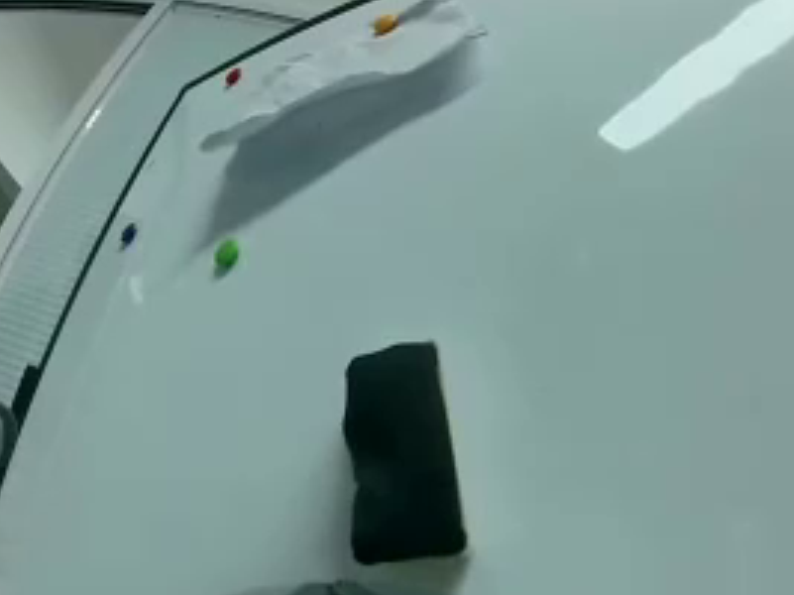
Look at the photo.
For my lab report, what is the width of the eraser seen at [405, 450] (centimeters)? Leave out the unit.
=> 5.2
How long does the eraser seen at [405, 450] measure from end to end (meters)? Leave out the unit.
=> 0.107
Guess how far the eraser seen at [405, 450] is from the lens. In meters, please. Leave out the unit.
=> 0.209
